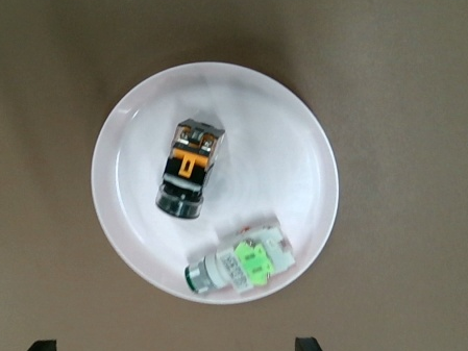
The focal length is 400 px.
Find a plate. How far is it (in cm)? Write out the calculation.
Position in the image: (275, 166)
Opposite edges: (92, 183), (338, 183)
Size in pixels = 338 - 92 = 246 px
Real size ~ 18.5 cm
Distance = focal length * real size / size in pixels = 400 * 18.5 / 246 = 30.1 cm
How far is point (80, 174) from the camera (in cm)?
33.3
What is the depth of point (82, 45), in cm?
29.9
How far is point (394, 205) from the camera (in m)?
0.289
